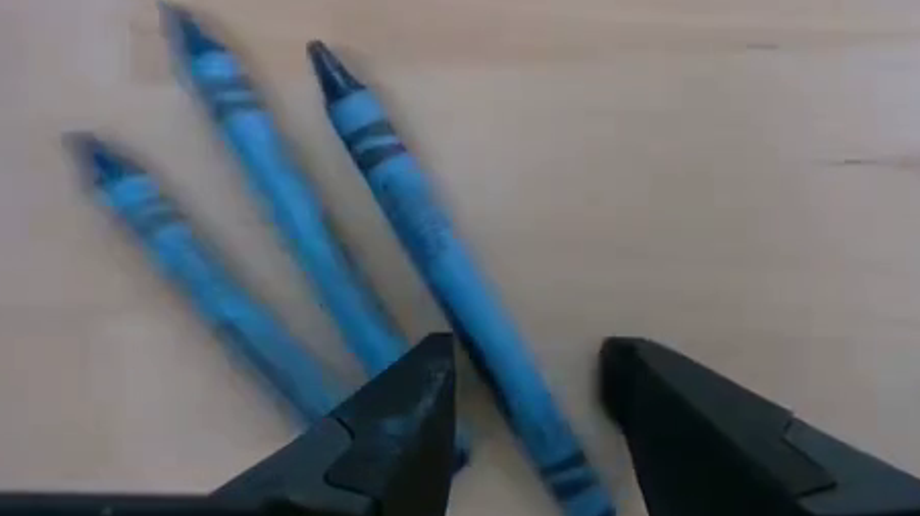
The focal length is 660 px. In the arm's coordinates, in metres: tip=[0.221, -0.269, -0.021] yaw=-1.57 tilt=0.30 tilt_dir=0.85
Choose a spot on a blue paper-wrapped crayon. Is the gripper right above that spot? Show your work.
Blue paper-wrapped crayon: at (211, 70)
Where the gripper would land: (551, 367)
Error right in the image: about -0.059 m
Error up in the image: about 0.050 m
Image right, in the arm's axes = (cos(yaw), sin(yaw)) = (cos(-1.57), sin(-1.57)) = (0.001, -1.000)
Image up, in the arm's axes = (-sin(yaw), cos(yaw)) = (1.000, 0.001)
Move = error right * image right + error up * image up = -0.059 * (0.001, -1.000) + 0.050 * (1.000, 0.001) = (0.050, 0.059) m
Goal = tip + move = (0.221, -0.269) + (0.050, 0.059) = (0.271, -0.210) m
Length of the move = sqrt(0.050^2 + 0.059^2) = 0.077 m
Lined up (within 0.02 m)? 0.077 >= 0.02, so no
